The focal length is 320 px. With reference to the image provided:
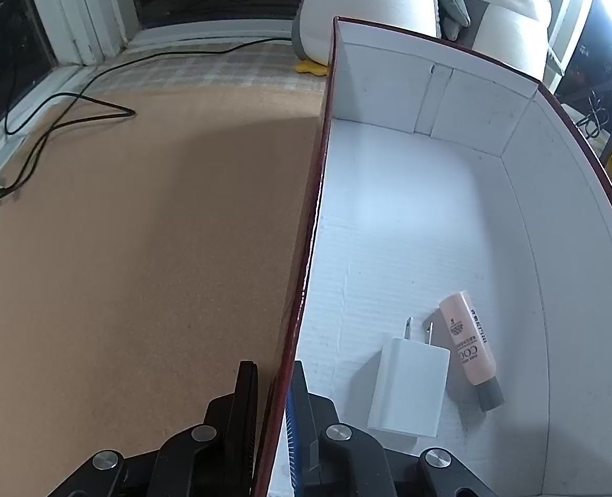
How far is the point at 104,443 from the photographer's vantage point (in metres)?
0.129

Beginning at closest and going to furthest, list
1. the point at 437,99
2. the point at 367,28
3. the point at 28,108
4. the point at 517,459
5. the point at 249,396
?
the point at 249,396, the point at 517,459, the point at 367,28, the point at 437,99, the point at 28,108

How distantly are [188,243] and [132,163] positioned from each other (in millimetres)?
113

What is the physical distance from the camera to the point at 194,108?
0.295 m

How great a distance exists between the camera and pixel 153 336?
0.168 metres

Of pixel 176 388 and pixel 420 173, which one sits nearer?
pixel 176 388

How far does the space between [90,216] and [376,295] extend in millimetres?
222

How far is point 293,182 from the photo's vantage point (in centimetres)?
24.0

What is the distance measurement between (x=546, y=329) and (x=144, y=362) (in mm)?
277

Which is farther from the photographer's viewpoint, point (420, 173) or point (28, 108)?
point (28, 108)

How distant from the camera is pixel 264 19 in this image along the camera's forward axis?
0.410 meters

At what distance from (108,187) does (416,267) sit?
0.249m

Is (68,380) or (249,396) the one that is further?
(68,380)

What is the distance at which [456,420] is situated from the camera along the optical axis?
0.501ft

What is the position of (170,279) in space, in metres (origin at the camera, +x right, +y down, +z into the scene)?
(-0.085, 0.018, 0.189)

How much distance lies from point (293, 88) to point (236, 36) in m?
0.198

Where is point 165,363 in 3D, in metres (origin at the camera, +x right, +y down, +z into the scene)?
(-0.079, 0.064, 0.160)

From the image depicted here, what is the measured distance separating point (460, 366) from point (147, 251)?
0.709ft

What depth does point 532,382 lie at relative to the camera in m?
0.166

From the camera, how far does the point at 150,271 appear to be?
19.1 cm

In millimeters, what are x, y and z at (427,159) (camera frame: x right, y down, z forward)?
(109, -82, 269)

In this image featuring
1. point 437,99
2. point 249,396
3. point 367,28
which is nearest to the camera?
point 249,396

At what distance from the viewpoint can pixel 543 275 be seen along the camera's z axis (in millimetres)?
204
